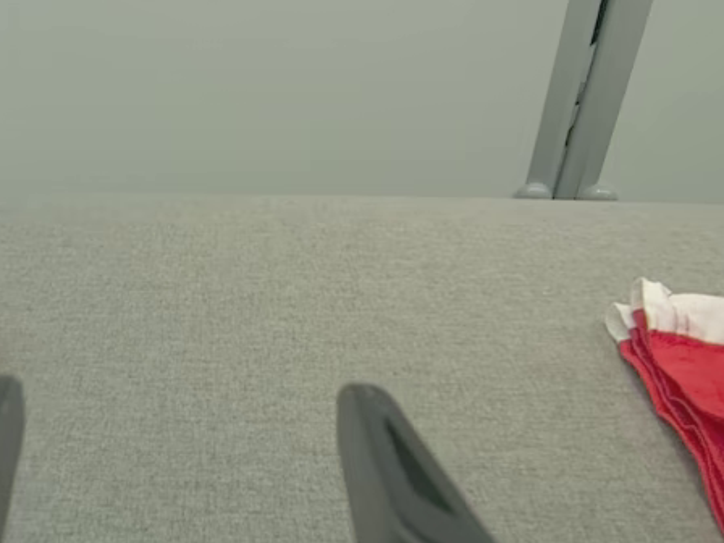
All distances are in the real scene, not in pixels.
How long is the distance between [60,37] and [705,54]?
0.621 meters

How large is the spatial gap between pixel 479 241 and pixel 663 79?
1.716 feet

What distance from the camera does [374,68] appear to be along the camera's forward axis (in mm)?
832

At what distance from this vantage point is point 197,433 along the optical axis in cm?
27.6

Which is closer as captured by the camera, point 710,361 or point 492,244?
point 710,361

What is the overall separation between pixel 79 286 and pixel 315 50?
511 millimetres

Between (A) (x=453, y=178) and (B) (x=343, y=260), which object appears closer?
(B) (x=343, y=260)

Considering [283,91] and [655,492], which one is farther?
[283,91]

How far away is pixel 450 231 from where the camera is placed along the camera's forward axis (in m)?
0.456

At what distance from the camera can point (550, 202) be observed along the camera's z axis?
0.527 meters

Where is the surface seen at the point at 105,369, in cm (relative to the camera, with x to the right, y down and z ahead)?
(-10.0, 3.8, 30.2)

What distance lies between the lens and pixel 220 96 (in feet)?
2.672

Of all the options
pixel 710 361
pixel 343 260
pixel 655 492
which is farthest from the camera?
pixel 343 260

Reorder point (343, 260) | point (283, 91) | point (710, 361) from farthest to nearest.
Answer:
point (283, 91), point (343, 260), point (710, 361)

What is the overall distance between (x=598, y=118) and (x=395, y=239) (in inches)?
20.51

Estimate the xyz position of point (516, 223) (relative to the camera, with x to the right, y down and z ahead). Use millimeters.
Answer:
(82, -25, 479)

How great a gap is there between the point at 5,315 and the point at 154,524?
0.146 m

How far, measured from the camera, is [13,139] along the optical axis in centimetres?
79.1

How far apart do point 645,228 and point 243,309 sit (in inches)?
9.73

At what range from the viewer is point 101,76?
30.77 inches

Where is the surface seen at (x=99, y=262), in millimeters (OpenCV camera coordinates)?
(-130, -6, 385)

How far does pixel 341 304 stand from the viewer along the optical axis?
36.7 centimetres

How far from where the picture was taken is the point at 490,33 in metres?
0.839
